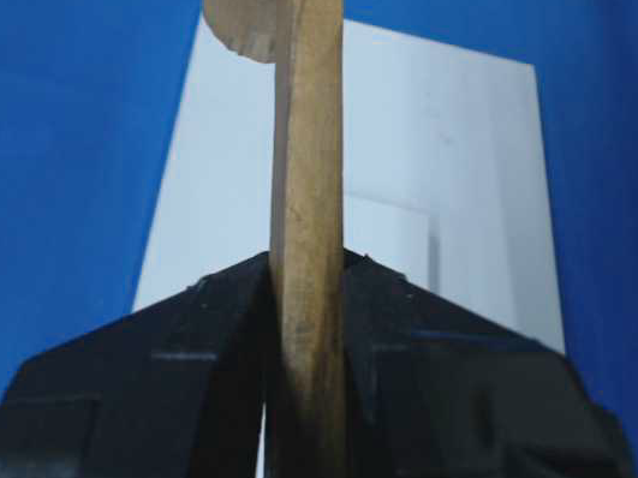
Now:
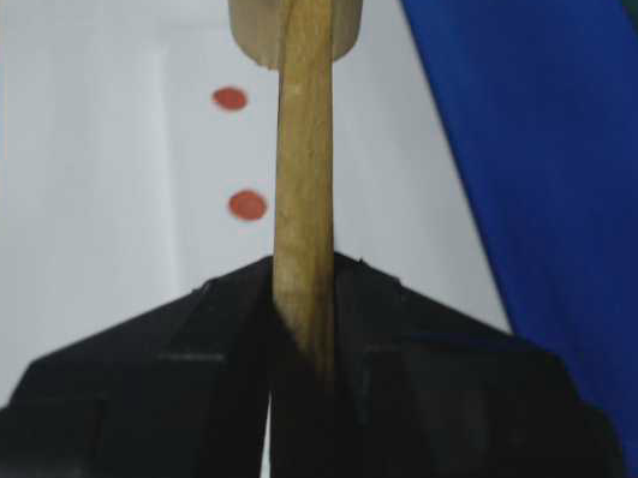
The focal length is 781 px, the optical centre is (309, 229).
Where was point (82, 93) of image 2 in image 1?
[224, 214]
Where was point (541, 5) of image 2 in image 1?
out of view
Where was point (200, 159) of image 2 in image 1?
hidden
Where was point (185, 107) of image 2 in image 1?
hidden
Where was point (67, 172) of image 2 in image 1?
hidden
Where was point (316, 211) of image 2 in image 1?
moved
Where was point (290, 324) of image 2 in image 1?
moved
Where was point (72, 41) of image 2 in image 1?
[226, 158]
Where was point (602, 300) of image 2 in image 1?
out of view
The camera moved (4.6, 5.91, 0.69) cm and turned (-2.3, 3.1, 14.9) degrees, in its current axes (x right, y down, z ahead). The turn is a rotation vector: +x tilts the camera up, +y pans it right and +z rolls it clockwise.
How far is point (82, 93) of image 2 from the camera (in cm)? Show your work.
Same point in image 1: (224, 214)
Lens distortion: small
Without the rotation = (224, 214) rotated by (2.3, -3.1, -14.9) degrees = (176, 211)
Parallax in y = 211 - 93 = 118 px
Pixels from centre = 211 - 229 = -18 px
Depth = (focal length * move down - pixels from centre * move ahead) / parallax = (781 * 5.91 - (-18) * 0.69) / 118 = (4615.71 - (-12.42)) / 118 = 4628.13 / 118 = 39.2 cm
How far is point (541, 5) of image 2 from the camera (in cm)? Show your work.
Same point in image 1: out of view, so can't triangulate
Estimated depth ≈ 47.4 cm
